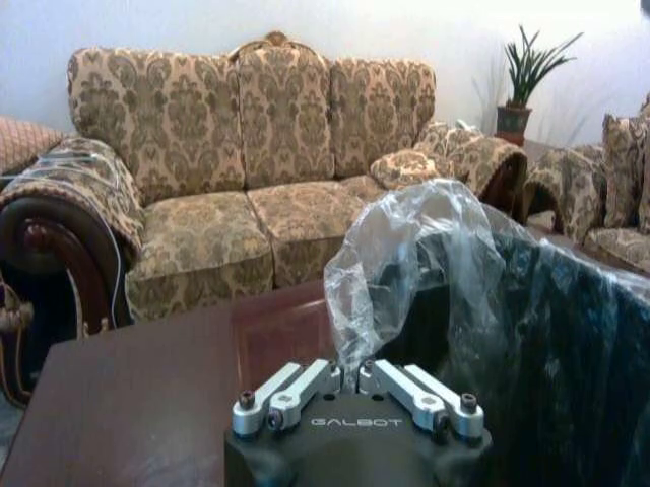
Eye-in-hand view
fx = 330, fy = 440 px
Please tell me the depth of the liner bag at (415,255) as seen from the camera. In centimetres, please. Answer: roughly 22.4 cm
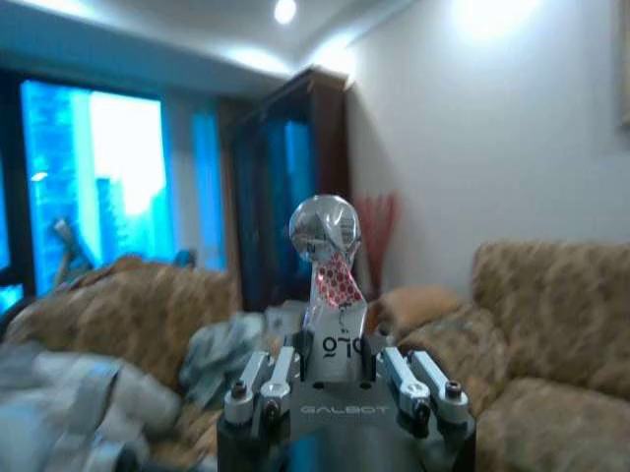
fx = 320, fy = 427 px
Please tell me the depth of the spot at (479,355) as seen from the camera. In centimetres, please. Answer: roughly 152.8 cm
